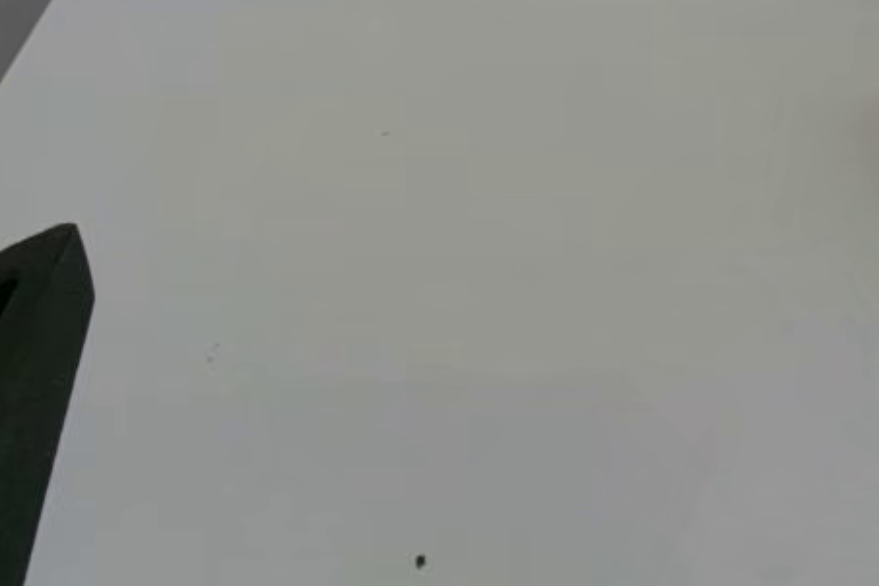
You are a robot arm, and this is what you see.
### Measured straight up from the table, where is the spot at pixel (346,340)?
0.0 centimetres.

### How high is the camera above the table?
29.4 centimetres.

